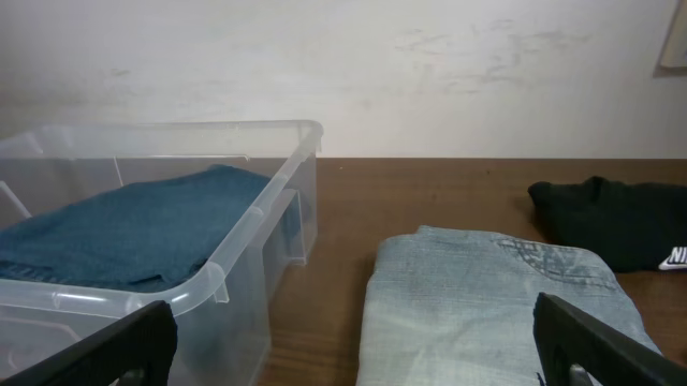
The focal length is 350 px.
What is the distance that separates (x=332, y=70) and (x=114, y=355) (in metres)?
0.556

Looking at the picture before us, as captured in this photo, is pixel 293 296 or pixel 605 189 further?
pixel 605 189

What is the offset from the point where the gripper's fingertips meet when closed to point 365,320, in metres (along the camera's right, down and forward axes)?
(0.019, 0.063, 0.171)

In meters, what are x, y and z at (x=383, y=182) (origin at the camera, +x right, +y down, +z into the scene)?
(0.068, -0.014, 0.551)

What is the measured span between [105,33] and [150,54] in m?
0.086

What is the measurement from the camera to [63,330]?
0.207 meters

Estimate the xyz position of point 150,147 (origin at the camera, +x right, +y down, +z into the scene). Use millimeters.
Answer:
(-244, -57, 445)

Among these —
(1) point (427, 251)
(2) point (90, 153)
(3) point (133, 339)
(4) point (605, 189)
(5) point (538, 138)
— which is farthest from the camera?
(5) point (538, 138)

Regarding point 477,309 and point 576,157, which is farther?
point 576,157

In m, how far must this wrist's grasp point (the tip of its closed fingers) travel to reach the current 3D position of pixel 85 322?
0.181

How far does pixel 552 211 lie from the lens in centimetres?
40.0

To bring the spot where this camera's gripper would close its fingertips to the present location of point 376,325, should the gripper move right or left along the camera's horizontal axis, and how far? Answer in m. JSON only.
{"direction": "right", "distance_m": 0.027}

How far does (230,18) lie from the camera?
563mm

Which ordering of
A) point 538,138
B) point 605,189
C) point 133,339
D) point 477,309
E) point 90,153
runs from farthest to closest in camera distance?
point 538,138 > point 90,153 > point 605,189 > point 477,309 > point 133,339

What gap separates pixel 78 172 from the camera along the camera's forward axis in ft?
1.595

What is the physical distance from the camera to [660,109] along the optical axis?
20.45 inches

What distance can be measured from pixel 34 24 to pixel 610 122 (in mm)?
999

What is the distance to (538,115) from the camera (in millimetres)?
553

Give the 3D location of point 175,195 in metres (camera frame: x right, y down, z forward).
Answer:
(-0.181, 0.004, 0.382)

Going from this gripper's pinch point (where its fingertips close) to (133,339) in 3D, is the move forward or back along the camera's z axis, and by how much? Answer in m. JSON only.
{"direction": "back", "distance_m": 0.017}

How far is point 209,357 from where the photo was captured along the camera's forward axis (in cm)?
22.6

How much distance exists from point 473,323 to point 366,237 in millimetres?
193

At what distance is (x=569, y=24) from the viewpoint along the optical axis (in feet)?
1.598

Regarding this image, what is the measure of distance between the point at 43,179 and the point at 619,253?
0.674 meters

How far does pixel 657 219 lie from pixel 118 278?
525 mm

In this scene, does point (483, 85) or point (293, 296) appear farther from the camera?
point (483, 85)

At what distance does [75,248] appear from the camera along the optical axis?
1.083ft
